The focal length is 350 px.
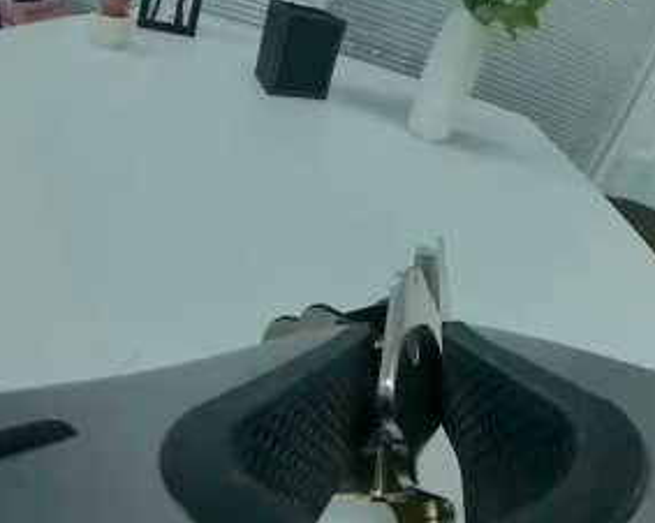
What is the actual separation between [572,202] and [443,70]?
0.833ft

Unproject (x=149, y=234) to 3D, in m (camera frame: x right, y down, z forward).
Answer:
(-0.110, -0.012, 0.216)

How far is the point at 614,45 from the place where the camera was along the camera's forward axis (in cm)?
68.7

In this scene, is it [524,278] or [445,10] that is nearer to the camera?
[524,278]

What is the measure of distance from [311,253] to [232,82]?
12.82 inches

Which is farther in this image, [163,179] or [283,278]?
[163,179]

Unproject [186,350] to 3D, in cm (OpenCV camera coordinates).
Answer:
(-6.6, 4.3, 17.2)

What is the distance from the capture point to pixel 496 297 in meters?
0.239

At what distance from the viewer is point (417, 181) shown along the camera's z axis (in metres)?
0.343

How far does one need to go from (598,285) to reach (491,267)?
11.6 centimetres

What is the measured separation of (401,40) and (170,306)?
3.172ft

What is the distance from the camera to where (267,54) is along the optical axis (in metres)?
0.420

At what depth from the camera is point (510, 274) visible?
26.1 cm

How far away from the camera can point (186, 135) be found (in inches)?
12.08

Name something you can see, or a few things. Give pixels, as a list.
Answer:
- metal clip (406, 348)

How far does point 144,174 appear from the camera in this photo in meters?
0.255

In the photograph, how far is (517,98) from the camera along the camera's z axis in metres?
0.877

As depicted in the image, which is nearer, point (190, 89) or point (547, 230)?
point (547, 230)
